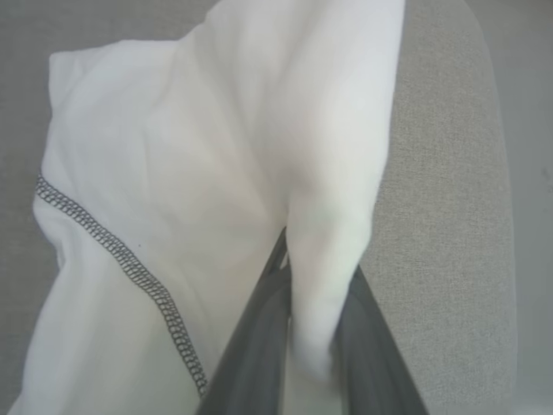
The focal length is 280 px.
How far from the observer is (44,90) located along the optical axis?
16.6 centimetres

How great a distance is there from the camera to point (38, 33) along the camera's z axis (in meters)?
0.171

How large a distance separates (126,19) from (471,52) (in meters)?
0.314

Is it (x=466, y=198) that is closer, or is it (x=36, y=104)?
(x=36, y=104)

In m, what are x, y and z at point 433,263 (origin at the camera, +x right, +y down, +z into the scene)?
(0.122, 0.043, 0.210)

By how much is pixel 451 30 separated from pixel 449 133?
127 millimetres

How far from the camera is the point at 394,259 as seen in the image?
202 mm

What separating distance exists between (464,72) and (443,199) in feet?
0.465

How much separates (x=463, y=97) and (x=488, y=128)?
0.038m

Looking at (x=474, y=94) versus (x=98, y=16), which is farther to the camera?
(x=474, y=94)

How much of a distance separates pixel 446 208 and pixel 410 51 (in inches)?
5.72

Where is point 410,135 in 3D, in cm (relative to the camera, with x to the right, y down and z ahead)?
(11.0, -5.9, 22.4)

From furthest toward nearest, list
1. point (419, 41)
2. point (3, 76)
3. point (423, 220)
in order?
point (419, 41) → point (423, 220) → point (3, 76)

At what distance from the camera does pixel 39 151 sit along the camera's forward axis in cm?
16.0

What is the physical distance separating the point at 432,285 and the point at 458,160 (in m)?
0.111

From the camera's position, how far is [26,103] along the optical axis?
163 millimetres

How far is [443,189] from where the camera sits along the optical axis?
0.224m

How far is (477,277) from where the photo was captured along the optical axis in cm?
21.1

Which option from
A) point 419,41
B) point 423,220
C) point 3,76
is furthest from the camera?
point 419,41

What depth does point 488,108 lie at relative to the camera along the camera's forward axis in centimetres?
25.6

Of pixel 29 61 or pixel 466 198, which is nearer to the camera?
pixel 29 61

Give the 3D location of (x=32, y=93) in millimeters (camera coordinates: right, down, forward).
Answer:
(-136, -64, 165)

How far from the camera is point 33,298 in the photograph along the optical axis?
150 mm
